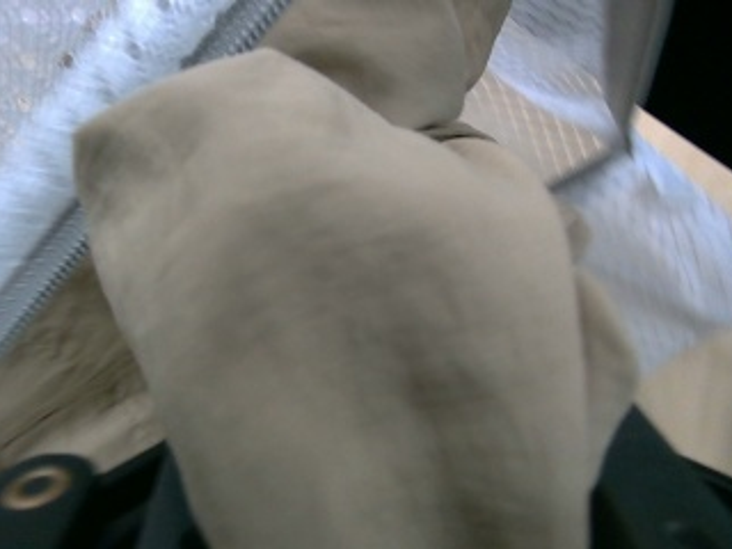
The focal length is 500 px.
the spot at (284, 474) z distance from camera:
5 cm
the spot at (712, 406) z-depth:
23 cm
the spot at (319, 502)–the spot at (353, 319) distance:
2 cm
